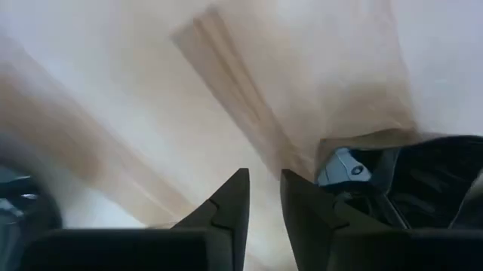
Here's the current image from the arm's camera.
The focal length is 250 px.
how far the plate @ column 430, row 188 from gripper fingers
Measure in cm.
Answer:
around 7.3 cm
